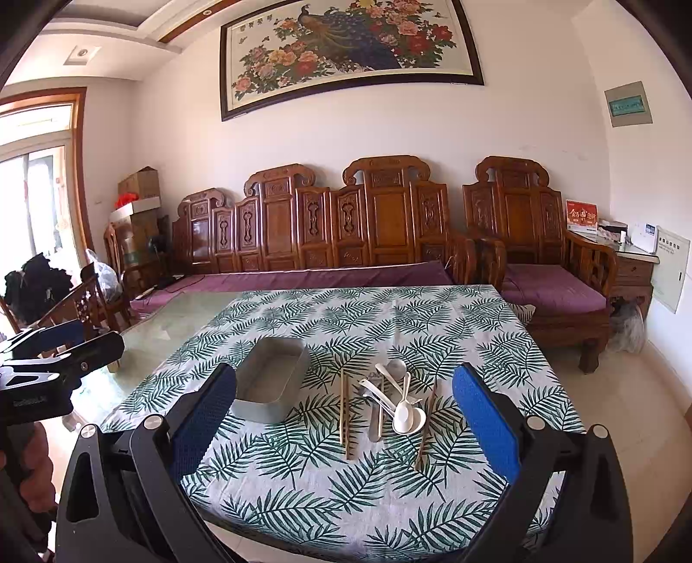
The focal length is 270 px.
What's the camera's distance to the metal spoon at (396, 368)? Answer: 0.510 meters
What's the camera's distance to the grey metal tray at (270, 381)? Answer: 0.524 meters
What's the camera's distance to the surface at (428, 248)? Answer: 1.469 meters
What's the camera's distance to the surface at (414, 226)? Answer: 1.465 meters
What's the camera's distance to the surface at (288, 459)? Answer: 0.346 meters
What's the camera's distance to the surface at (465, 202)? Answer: 1.378 meters
